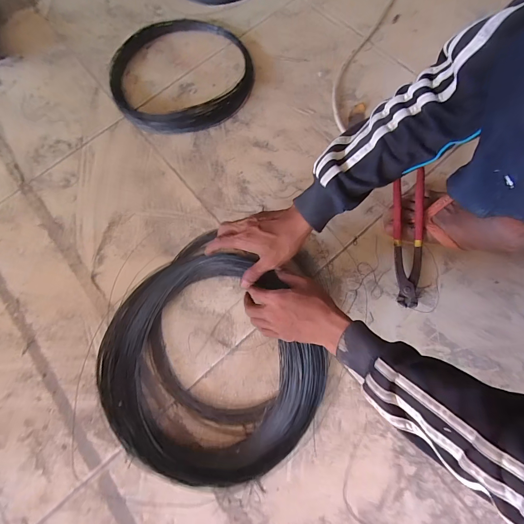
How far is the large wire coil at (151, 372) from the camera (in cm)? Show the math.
Endpoints: (136, 286), (277, 464)
Actual size ≈ 33.9 cm
Size in the image = √((277 - 136)² + (464 - 286)²) = 227 px
Focal length ≈ 310 px
Distance = focal length × actual size / size in the image = 310 × 33.9 / 227 = 46.3 cm
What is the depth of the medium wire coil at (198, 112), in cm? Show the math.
Endpoints: (109, 76), (254, 76)
Actual size ≈ 29.0 cm
Size in the image = 254 - 109 = 145 px
Distance = focal length × actual size / size in the image = 310 × 29.0 / 145 = 62.0 cm
